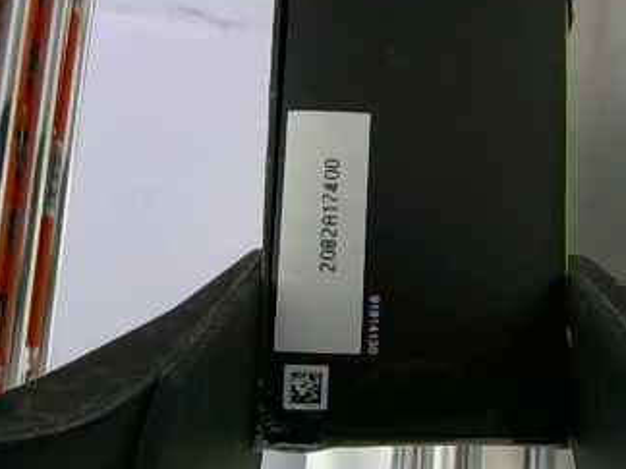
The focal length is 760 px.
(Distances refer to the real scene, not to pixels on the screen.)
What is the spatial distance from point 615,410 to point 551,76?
0.056 m

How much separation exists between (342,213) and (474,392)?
0.117ft

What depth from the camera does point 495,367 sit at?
122 mm

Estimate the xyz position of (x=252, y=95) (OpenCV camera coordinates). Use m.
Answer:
(-0.067, -0.158, 0.867)

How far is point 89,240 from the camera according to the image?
33.72 inches

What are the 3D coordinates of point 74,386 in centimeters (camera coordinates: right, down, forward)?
(-2.5, 1.6, 8.6)

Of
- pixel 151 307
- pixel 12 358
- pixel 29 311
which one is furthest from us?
pixel 151 307

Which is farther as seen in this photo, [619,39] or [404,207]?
[619,39]

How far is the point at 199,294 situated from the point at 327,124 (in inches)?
1.32

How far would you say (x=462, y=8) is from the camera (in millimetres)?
125

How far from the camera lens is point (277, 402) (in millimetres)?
123

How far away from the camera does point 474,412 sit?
4.78 inches

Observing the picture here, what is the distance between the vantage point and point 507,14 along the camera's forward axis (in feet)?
0.408

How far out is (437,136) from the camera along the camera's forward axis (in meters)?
0.124

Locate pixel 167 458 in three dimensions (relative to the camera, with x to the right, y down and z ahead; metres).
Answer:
(-0.015, 0.023, 0.086)

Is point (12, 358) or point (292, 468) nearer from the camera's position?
point (12, 358)

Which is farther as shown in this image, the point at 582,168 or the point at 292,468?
the point at 292,468

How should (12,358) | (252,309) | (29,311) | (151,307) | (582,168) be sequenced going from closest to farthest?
(252,309), (582,168), (12,358), (29,311), (151,307)

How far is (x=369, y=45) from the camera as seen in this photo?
12.5 cm

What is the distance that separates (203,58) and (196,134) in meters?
0.085

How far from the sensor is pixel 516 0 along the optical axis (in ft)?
0.408

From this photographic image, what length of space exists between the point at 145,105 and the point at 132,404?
31.81 inches

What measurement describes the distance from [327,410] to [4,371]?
204mm
